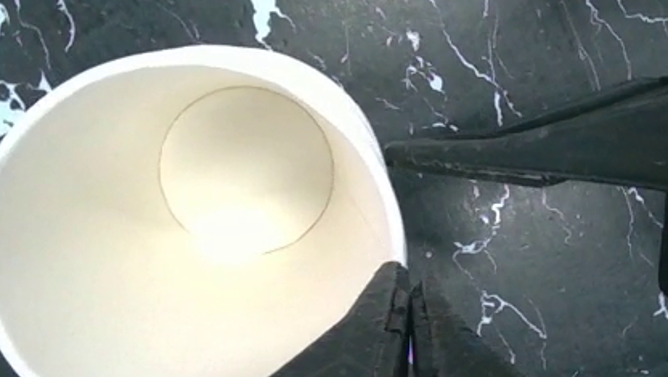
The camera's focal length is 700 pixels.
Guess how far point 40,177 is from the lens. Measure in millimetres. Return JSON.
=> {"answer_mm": 149}
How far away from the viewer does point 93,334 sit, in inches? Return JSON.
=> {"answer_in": 6.4}
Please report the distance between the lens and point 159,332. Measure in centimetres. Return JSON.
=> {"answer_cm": 17.3}
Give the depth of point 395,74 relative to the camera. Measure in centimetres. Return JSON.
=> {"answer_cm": 31.5}
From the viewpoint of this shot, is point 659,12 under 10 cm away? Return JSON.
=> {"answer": false}
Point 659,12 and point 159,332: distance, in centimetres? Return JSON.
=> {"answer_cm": 26.1}
